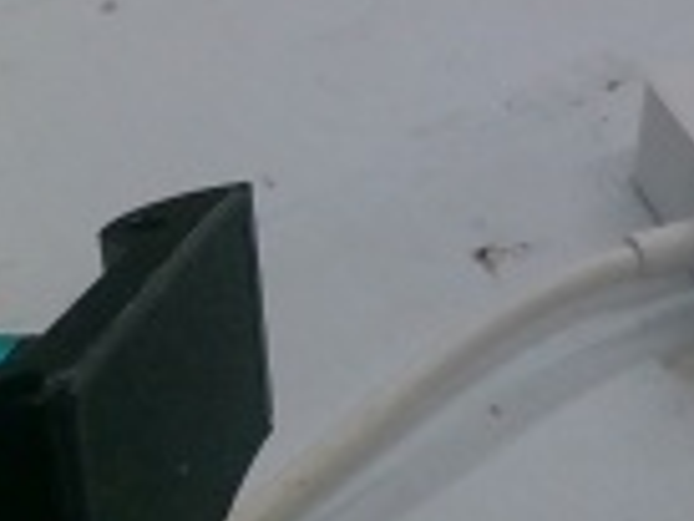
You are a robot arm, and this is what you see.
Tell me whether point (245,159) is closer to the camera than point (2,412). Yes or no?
no
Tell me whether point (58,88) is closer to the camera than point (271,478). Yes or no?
no
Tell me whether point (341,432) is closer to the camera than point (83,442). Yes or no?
no
